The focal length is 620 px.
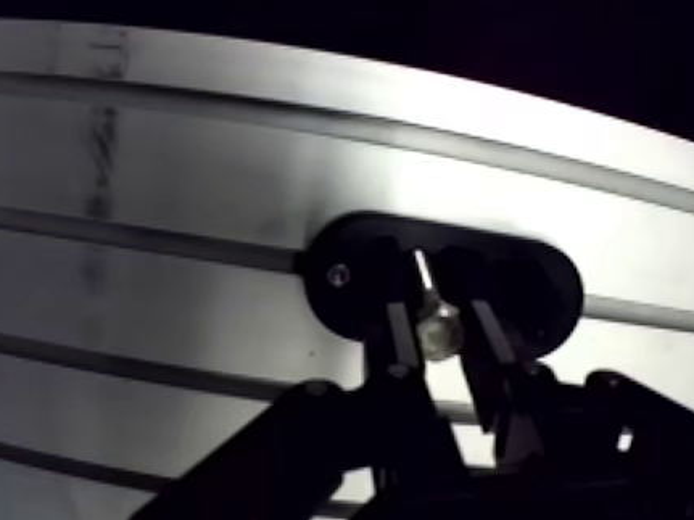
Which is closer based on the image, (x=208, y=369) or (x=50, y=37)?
(x=50, y=37)

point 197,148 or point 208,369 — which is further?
point 208,369

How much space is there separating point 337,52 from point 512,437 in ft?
0.457

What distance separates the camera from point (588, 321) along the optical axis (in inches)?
9.11

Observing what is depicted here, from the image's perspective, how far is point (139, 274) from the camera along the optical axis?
212 mm

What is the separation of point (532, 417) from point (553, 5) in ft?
0.531

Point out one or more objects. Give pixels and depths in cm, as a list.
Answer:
- slotted table (132, 169): 20.4 cm
- black oval holder (350, 261): 20.8 cm

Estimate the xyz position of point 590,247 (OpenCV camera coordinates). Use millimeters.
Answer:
(94, -5, 225)

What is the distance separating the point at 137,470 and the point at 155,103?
0.467ft

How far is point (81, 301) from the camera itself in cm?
21.2

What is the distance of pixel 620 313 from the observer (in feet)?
0.780

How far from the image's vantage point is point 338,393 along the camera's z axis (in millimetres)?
131

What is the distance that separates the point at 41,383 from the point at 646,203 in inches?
9.80

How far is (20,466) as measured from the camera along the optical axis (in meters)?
0.224

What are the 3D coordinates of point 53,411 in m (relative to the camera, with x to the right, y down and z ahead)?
(-0.116, 0.060, 0.220)

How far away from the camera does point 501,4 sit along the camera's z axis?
20.6 cm

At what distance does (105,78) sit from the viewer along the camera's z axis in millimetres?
197
